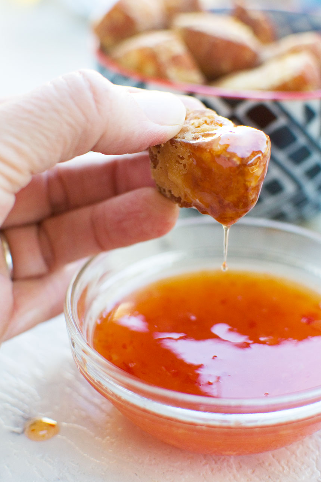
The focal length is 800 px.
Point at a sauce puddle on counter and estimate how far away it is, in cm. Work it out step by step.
Position in the image: (41, 429)
Edges: (24, 430), (58, 427)
Size in the image = sqrt((58 - 24)^2 + (430 - 427)^2) = 34 px
Physical size: about 1.1 cm
Distance = focal length * physical size / size in the image = 800 * 1.1 / 34 = 25.9 cm
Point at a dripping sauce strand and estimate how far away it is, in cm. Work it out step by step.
Position in the image: (225, 247)
Edges: (224, 271), (226, 225)
Size in the image = sqrt((226 - 224)^2 + (271 - 225)^2) = 46 px
Physical size: about 1.5 cm
Distance = focal length * physical size / size in the image = 800 * 1.5 / 46 = 26.1 cm
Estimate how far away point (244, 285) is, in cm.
29.8
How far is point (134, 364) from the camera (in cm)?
25.3
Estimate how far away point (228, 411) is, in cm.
21.6
